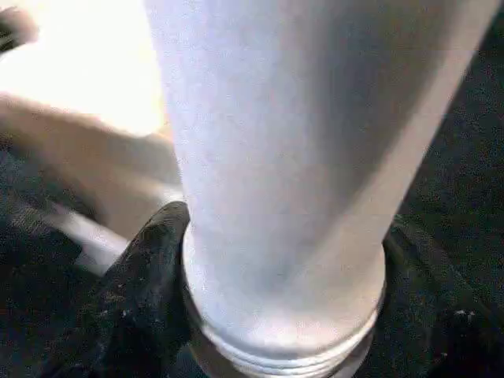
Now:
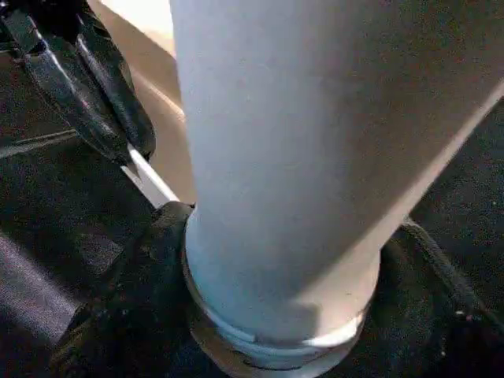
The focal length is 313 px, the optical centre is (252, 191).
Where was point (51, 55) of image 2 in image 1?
out of view
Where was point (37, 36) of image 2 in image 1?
out of view
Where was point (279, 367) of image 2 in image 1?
out of view
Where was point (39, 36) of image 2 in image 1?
out of view
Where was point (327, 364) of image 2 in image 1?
out of view
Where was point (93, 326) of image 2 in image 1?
on the gripper
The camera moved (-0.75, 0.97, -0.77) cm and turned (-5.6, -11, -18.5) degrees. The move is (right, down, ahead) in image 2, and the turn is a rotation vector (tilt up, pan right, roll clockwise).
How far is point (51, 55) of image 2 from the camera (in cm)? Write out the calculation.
In image 1: out of view, so can't triangulate
Depth by eye ≈ 13.7 cm
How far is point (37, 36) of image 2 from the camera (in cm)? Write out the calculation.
In image 1: out of view, so can't triangulate
Depth by eye ≈ 13.7 cm
